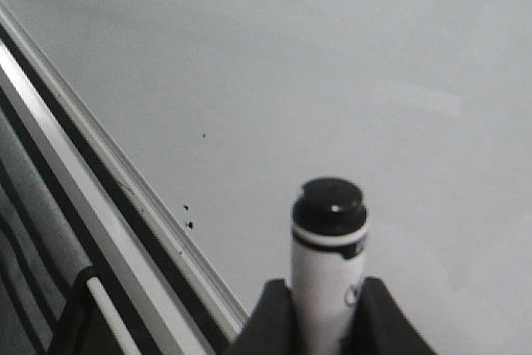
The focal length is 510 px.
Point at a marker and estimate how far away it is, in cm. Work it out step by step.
Location: (330, 213)
Edges: (295, 308), (353, 309)
Size in the image = sqrt((353 - 295)**2 + (309 - 308)**2) = 58 px
True size ~ 1.1 cm
Depth = focal length * true size / size in the image = 510 * 1.1 / 58 = 9.7 cm
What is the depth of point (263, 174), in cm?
27.8
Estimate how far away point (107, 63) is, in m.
0.392
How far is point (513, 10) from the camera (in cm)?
19.0
